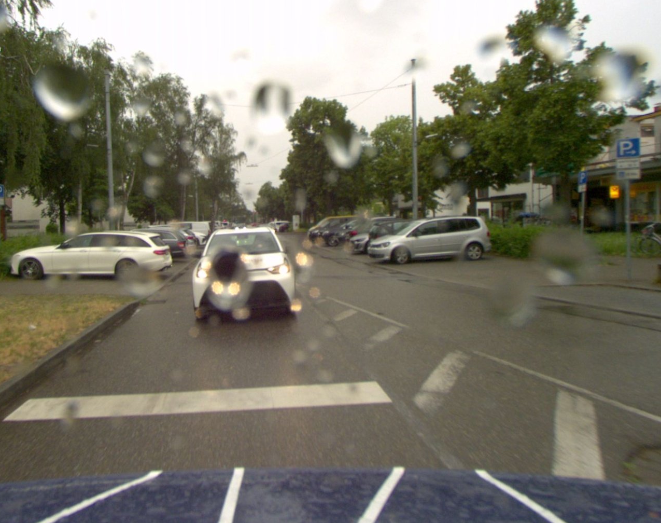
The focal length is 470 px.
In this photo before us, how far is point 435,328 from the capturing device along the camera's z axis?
774 cm

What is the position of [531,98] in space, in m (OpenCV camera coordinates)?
(9.18, -7.75, 24.23)

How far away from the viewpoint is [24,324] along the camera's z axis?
7.41 m

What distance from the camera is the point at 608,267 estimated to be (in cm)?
1584

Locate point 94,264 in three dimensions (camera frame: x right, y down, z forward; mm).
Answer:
(-7077, 106, 13014)

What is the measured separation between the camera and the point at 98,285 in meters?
12.7

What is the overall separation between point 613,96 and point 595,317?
50.8 ft

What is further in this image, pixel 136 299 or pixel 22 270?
pixel 22 270

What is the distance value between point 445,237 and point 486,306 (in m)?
8.06

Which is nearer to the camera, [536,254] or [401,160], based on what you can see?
[536,254]

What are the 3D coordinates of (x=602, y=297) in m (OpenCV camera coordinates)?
(5.38, 0.69, 11.02)

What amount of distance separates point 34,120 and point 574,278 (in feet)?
61.2

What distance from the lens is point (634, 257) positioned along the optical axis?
17955mm

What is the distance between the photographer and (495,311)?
9602 millimetres

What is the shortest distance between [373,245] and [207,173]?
3409 cm

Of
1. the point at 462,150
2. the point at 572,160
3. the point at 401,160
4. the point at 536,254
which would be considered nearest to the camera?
the point at 536,254

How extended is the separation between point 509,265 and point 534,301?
6571 mm

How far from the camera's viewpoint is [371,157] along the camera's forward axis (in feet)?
155

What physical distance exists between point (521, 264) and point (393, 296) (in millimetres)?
7852

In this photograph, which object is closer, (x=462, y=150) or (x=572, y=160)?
(x=572, y=160)

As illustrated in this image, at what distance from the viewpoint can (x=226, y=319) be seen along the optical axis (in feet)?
27.0

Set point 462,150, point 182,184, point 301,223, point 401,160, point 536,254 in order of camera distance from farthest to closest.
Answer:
point 301,223, point 182,184, point 401,160, point 462,150, point 536,254

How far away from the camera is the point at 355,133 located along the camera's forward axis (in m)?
44.7
